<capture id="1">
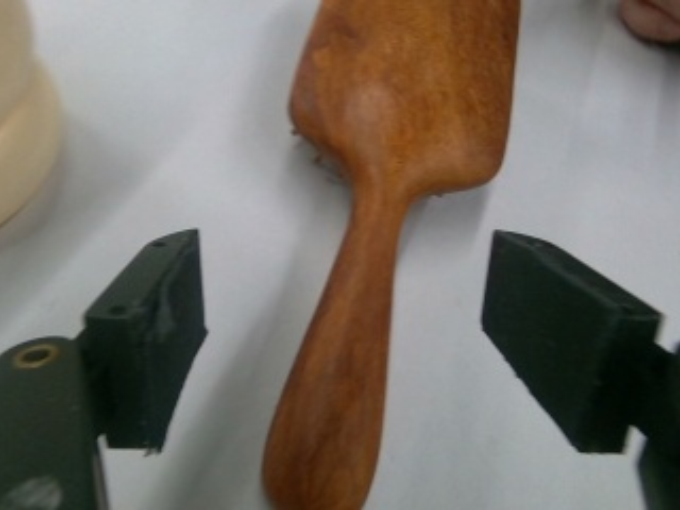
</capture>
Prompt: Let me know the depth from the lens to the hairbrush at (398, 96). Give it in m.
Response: 0.168 m.

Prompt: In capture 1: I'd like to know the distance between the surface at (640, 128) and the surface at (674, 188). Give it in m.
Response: 0.038 m.

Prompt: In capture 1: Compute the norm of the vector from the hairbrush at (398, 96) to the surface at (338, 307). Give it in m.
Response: 0.082 m.

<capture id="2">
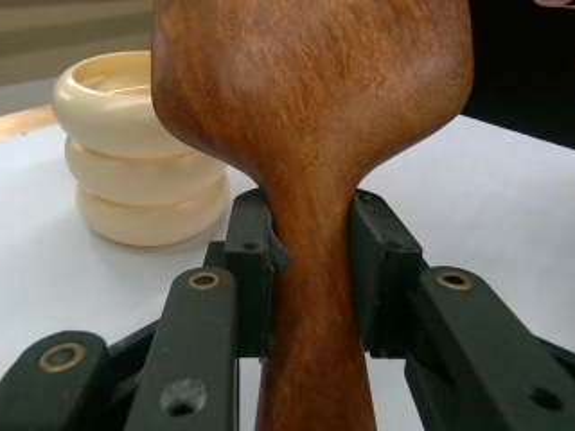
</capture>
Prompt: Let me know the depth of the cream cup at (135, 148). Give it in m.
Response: 0.204 m.

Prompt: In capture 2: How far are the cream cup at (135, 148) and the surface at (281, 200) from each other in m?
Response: 0.145 m.

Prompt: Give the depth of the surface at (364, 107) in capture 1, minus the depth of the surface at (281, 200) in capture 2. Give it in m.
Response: 0.077 m.

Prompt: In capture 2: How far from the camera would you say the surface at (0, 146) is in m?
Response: 0.329 m.

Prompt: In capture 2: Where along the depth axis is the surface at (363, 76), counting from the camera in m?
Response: 0.087 m.

